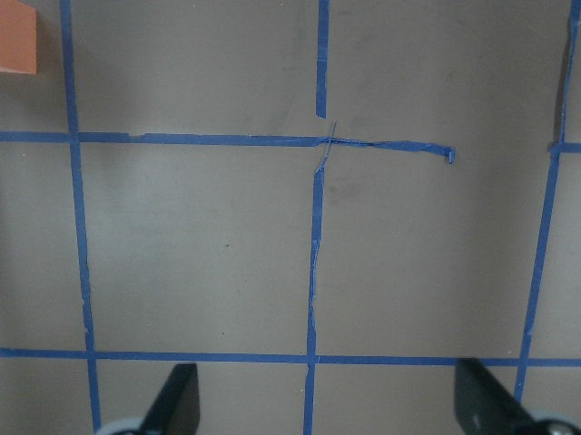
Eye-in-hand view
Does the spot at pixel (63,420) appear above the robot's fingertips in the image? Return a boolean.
false
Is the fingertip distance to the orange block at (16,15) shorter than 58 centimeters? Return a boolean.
true
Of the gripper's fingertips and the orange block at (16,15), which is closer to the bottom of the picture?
the gripper's fingertips
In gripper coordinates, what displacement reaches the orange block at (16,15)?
left: 25.6 centimeters, up: 21.4 centimeters, forward: 22.7 centimeters
